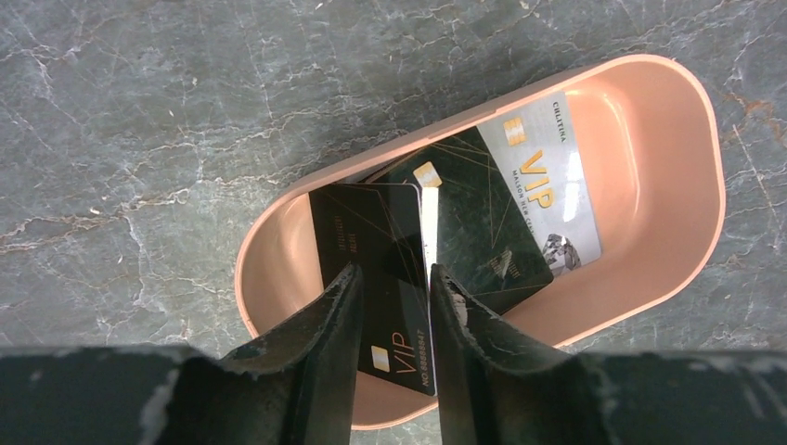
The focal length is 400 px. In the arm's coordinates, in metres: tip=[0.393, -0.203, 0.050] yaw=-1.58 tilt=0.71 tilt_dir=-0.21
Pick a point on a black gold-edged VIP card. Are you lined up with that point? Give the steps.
Black gold-edged VIP card: at (365, 213)
Where the gripper would land if lowered straight down: (394, 272)
Gap right in the image ≈ -0.010 m
Gap up in the image ≈ 0.021 m
Image right, in the arm's axes = (cos(yaw), sin(yaw)) = (cos(-1.58), sin(-1.58)) = (-0.009, -1.000)
Image up, in the arm's axes = (-sin(yaw), cos(yaw)) = (1.000, -0.009)
Move = gap right · image right + gap up · image up = -0.010 · (-0.009, -1.000) + 0.021 · (1.000, -0.009) = (0.021, 0.010) m
Goal = tip + move = (0.393, -0.203) + (0.021, 0.010) = (0.414, -0.193) m
Distance to move = √(0.021² + 0.010²) = 0.023 m
Lined up (within 0.02 m)? 0.023 ≥ 0.02, so no
